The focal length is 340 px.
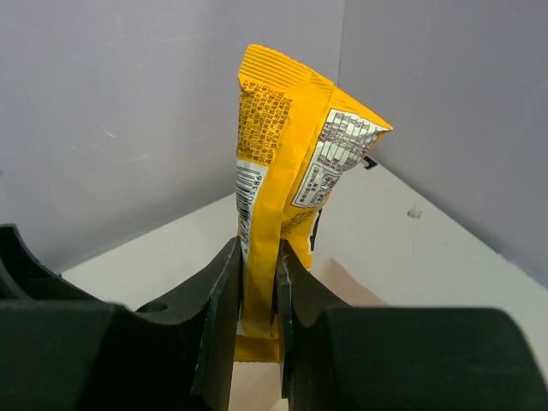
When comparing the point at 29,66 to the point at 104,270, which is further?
the point at 104,270

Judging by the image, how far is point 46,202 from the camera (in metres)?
0.578

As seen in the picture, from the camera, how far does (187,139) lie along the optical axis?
65.1 cm

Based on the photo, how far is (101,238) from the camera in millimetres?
688

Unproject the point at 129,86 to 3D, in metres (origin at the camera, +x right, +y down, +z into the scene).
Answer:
(-0.232, -0.199, 0.533)

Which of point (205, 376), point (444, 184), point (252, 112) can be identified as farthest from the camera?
point (444, 184)

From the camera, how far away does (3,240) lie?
0.265m

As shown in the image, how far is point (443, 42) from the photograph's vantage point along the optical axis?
52.8 cm

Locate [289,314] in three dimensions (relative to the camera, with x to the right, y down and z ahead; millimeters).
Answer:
(4, 26, 84)

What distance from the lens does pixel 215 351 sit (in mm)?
89

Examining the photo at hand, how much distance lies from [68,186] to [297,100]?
0.589m

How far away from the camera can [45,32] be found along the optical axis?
1.429ft

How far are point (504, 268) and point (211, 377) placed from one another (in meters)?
0.656

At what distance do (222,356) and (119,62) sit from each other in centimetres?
53.0

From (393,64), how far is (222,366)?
66.0cm

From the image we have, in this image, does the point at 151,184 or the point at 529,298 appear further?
the point at 151,184

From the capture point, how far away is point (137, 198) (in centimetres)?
67.4

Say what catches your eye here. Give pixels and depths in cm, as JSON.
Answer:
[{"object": "bar", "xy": [274, 197], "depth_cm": 12.2}]
